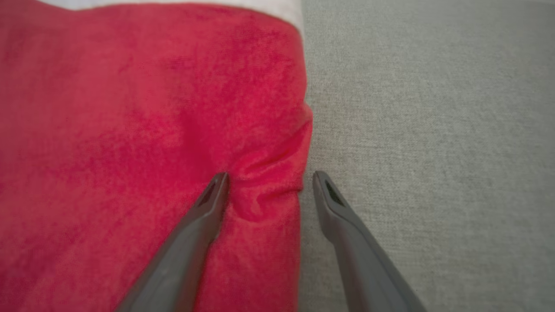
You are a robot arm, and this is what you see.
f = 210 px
closest between the surface at (363, 104) and the surface at (319, 206): The surface at (319, 206)
closest to lens, the surface at (426, 256) or the surface at (185, 274): The surface at (185, 274)
larger camera distance the surface at (426, 83) or the surface at (209, 226): The surface at (426, 83)
